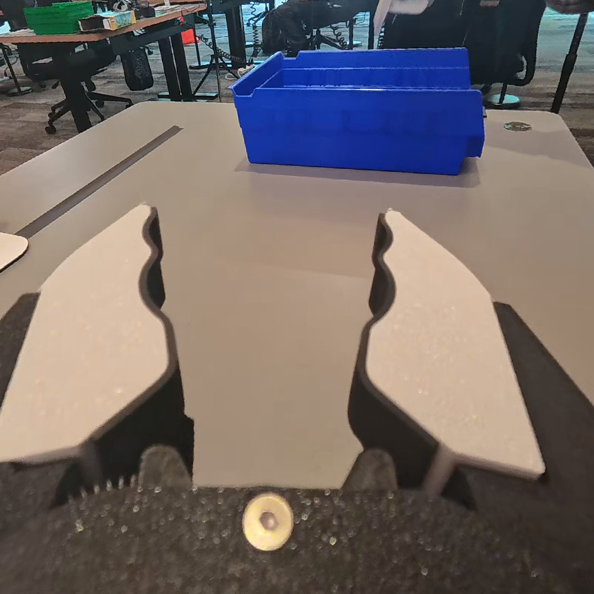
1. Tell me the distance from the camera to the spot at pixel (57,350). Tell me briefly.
75 mm.
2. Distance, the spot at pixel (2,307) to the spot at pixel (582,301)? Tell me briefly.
I'd say 465 mm.
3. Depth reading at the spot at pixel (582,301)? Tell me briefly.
Depth: 322 mm.
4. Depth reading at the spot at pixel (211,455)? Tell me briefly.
I'd say 245 mm.
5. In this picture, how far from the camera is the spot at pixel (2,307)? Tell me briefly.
Somewhere near 341 mm.
